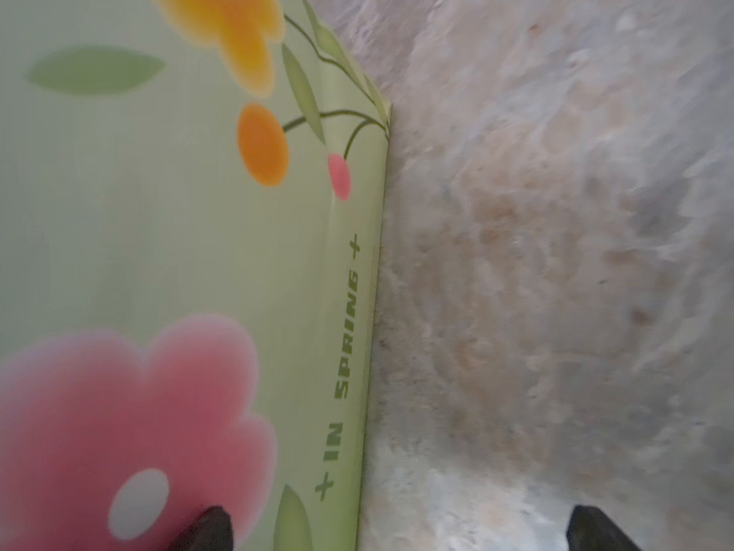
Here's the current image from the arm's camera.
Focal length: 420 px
the spot at 423,269 distance from viewpoint (centimeters) = 16.6
camera-to-spot at 566,361 distance (centimeters) = 12.9
farther from camera (the spot at 626,548 vs the spot at 699,307) = spot at 699,307
dist the spot at 708,430 to the spot at 699,307 (centimeters) = 3.1
the spot at 566,361 / the spot at 467,151 distance (centimeters) = 8.2
the spot at 467,151 depth estimate (centimeters) = 16.4
the spot at 723,124 range from camera (centimeters) = 11.4
distance camera to the spot at 708,430 (centimeters) = 10.5
